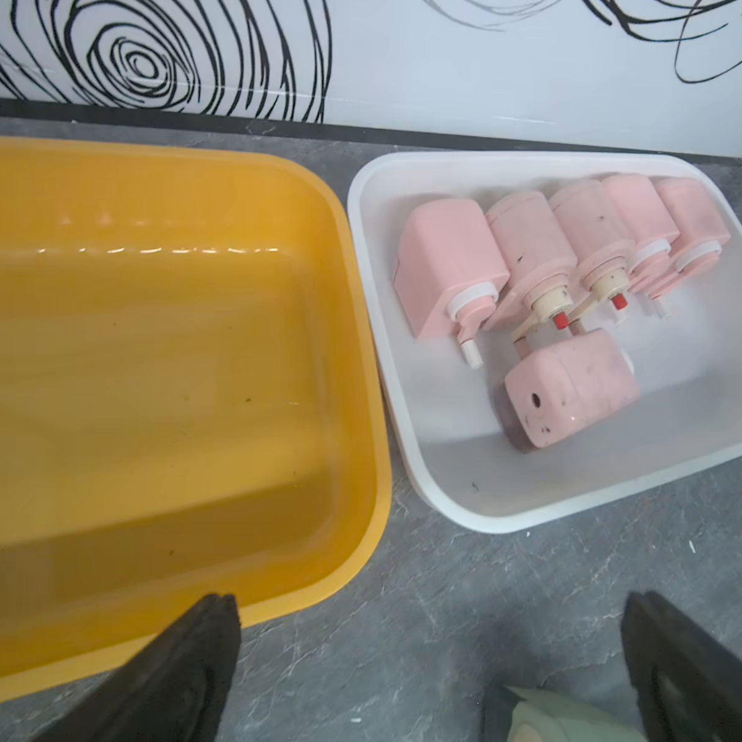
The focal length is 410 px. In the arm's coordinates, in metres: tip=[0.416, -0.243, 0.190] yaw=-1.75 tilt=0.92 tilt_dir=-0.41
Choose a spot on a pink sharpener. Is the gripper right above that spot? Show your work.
Pink sharpener: at (450, 271)
Where the gripper would land: (345, 584)
Error right in the picture ~ 0.044 m
Error up in the picture ~ 0.168 m
Picture right, in the arm's axes = (cos(yaw), sin(yaw)) = (cos(-1.75), sin(-1.75)) = (-0.178, -0.984)
Picture up, in the arm's axes = (-sin(yaw), cos(yaw)) = (0.984, -0.178)
Move = error right * picture right + error up * picture up = 0.044 * (-0.178, -0.984) + 0.168 * (0.984, -0.178) = (0.157, -0.073) m
Goal = tip + move = (0.416, -0.243) + (0.157, -0.073) = (0.573, -0.316) m
Distance to move = sqrt(0.157**2 + (-0.073)**2) = 0.173 m
Lined up (within 0.02 m)? 0.173 >= 0.02, so no
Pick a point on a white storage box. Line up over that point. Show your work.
White storage box: at (730, 379)
Where the gripper would land: (345, 584)
Error right in the picture ~ 0.345 m
Error up in the picture ~ 0.160 m
Picture right, in the arm's axes = (cos(yaw), sin(yaw)) = (cos(-1.75), sin(-1.75)) = (-0.178, -0.984)
Picture up, in the arm's axes = (-sin(yaw), cos(yaw)) = (0.984, -0.178)
Move = error right * picture right + error up * picture up = 0.345 * (-0.178, -0.984) + 0.160 * (0.984, -0.178) = (0.096, -0.368) m
Goal = tip + move = (0.416, -0.243) + (0.096, -0.368) = (0.512, -0.611) m
Distance to move = sqrt(0.096**2 + (-0.368)**2) = 0.380 m
Lined up before the move (within 0.02 m)? 0.380 >= 0.02, so no
